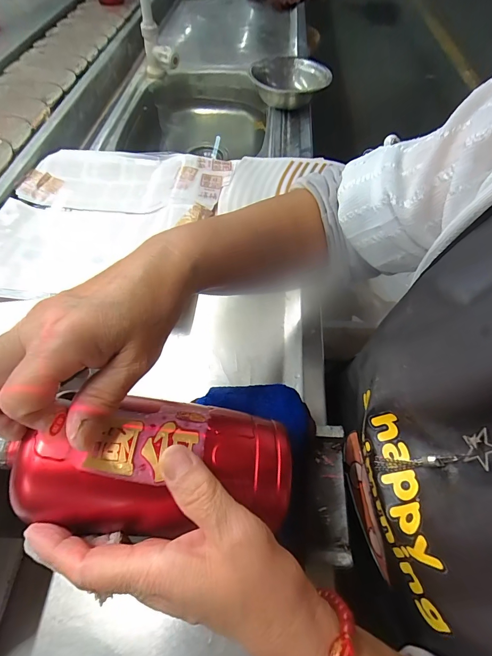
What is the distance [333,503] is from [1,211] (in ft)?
1.858

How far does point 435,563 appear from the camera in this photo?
0.182m

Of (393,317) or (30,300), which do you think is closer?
(393,317)

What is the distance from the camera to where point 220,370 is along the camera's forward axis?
36.9 centimetres

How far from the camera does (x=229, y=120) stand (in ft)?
2.578

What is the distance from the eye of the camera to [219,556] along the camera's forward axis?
16.0 centimetres

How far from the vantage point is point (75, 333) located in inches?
6.41

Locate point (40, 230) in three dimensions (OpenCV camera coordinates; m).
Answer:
(-0.307, -0.146, 0.499)

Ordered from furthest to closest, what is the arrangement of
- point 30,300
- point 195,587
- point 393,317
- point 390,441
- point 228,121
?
1. point 228,121
2. point 30,300
3. point 393,317
4. point 390,441
5. point 195,587

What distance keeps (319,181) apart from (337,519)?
293mm

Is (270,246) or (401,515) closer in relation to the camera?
(401,515)

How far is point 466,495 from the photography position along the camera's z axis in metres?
0.172

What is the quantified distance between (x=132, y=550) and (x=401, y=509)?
159mm

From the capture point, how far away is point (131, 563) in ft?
0.548

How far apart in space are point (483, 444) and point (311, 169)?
0.495 m

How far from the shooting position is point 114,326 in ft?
0.559

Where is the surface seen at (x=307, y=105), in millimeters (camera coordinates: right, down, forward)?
(122, -440, 660)

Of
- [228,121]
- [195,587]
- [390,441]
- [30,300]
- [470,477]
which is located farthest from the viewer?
[228,121]

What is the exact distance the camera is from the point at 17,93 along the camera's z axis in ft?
2.471

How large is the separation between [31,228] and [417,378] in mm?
548

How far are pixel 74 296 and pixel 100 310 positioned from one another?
0.73 inches

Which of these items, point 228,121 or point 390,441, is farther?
point 228,121

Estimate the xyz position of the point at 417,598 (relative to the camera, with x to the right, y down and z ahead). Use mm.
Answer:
(105, 166, 205)
